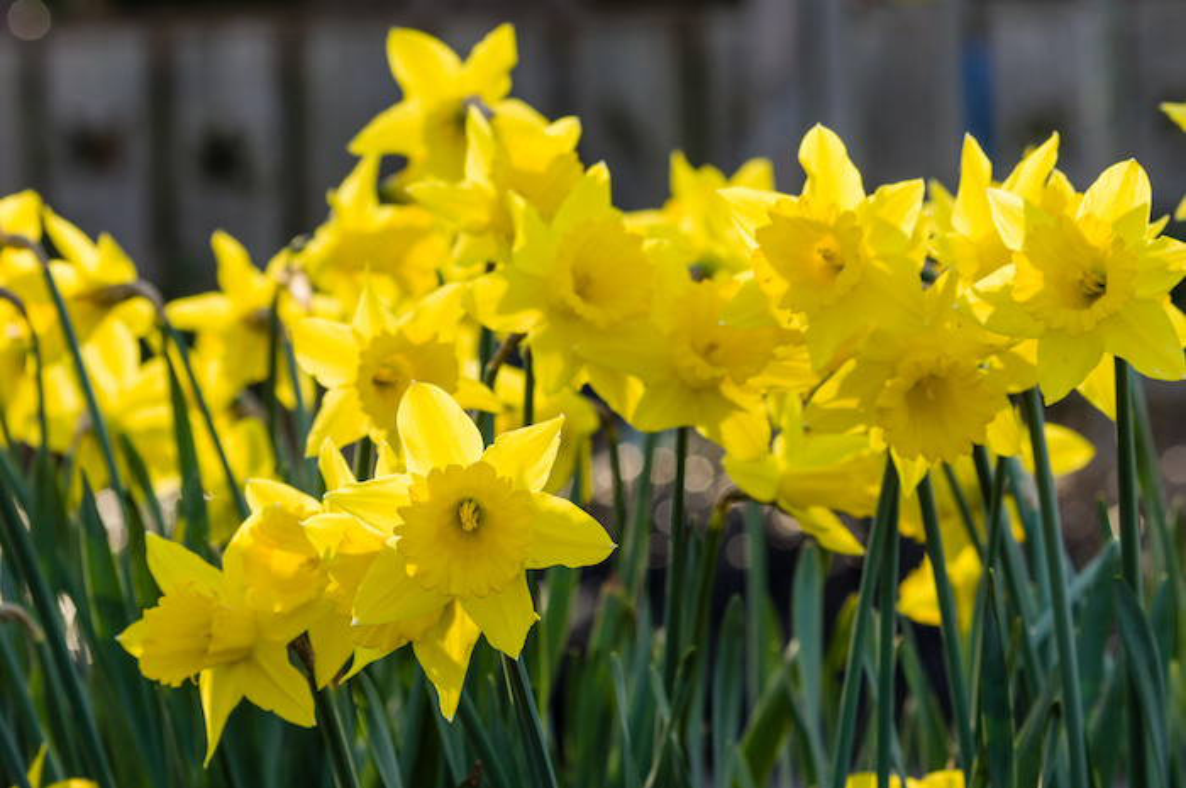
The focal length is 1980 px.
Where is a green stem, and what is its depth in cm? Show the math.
Location: (949, 626)
Endpoints: (925, 477), (969, 771)
Apparent size = √((969 - 925)² + (771 - 477)²) = 297 px
True size ≈ 10.7 cm
Depth = focal length · true size / apparent size = 1980 · 10.7 / 297 = 71.3 cm
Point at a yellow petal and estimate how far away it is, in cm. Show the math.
Location: (448, 654)
Endpoints: (443, 715), (453, 602)
Apparent size = √((453 - 443)² + (715 - 602)²) = 113 px
True size ≈ 3.7 cm
Depth = focal length · true size / apparent size = 1980 · 3.7 / 113 = 64.8 cm
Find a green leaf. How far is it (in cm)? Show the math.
Location: (188, 473)
Endpoints: (166, 355), (202, 556)
Apparent size = √((202 - 166)² + (556 - 355)²) = 204 px
True size ≈ 8.4 cm
Depth = focal length · true size / apparent size = 1980 · 8.4 / 204 = 81.5 cm
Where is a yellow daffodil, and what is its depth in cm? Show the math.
Location: (468, 522)
Endpoints: (404, 397), (526, 638)
Apparent size = √((526 - 404)² + (638 - 397)²) = 270 px
True size ≈ 8.4 cm
Depth = focal length · true size / apparent size = 1980 · 8.4 / 270 = 61.6 cm
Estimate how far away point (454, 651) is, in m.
0.646
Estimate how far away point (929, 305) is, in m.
0.666
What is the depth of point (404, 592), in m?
0.616
